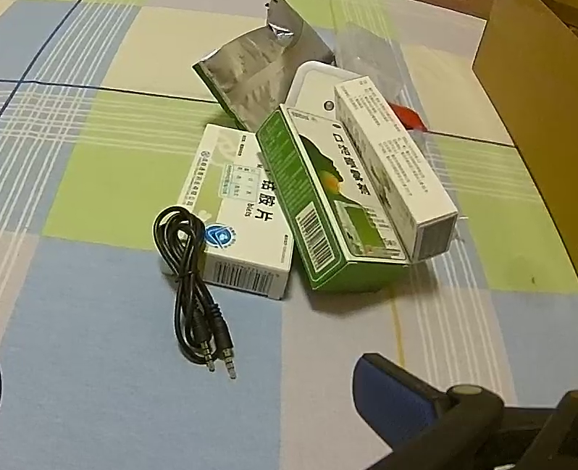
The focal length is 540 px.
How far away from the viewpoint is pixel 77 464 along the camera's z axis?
21.9 centimetres

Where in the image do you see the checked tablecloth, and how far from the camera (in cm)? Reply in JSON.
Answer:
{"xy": [59, 273], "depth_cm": 28.9}

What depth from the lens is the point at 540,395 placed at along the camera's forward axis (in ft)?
0.981

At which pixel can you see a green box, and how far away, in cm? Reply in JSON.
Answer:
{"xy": [325, 208], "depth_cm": 29.3}

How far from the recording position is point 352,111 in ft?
1.111

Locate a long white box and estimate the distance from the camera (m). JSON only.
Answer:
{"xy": [395, 164], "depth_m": 0.310}

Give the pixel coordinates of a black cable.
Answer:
(195,294)

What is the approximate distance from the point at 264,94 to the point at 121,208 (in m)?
0.140

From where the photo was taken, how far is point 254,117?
0.392 meters

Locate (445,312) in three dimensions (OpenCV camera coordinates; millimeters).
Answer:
(100, 48, 329)

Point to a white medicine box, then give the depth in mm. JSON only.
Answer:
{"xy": [245, 229], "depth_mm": 307}

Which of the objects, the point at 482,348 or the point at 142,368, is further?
the point at 482,348

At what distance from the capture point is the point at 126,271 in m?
0.301

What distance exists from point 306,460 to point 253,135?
218 millimetres

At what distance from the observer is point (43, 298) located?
27.5 centimetres

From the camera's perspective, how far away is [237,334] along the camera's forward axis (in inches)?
11.31

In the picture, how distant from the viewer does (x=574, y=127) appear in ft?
1.270

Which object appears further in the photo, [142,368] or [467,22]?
[467,22]

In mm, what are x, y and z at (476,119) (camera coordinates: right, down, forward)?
(188, -110, 502)

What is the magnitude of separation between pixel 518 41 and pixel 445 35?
6.65 inches

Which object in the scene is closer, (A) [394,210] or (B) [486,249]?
(A) [394,210]

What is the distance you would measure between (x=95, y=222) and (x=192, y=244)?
7.9 centimetres
